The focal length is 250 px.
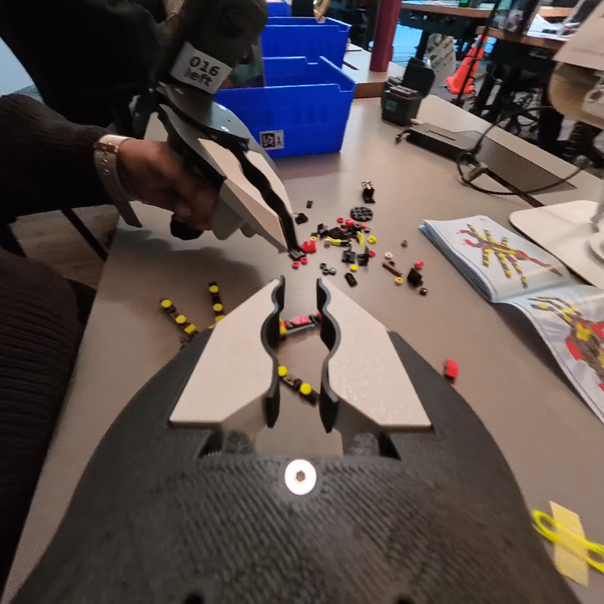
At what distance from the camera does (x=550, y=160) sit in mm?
469

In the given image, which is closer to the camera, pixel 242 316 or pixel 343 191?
pixel 242 316

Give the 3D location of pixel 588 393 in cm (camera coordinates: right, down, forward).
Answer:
(22.7, 7.3, 20.0)

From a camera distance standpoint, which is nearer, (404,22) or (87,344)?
(87,344)

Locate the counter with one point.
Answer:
(408, 183)

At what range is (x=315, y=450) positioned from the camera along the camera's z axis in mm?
177

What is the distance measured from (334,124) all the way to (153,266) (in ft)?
1.238

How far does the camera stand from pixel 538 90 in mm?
1858

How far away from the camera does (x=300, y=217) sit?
1.120 ft

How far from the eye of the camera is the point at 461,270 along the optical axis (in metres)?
0.286

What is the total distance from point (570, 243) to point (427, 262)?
190mm

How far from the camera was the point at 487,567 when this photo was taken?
0.040 meters

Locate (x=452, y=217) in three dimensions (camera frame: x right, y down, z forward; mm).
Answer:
(211, -118, 354)

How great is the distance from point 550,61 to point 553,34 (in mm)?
126

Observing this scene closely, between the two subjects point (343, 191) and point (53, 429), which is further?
point (343, 191)

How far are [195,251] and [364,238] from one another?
20.9 centimetres

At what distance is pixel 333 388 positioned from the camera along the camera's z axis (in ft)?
0.237

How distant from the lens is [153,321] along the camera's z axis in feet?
0.790
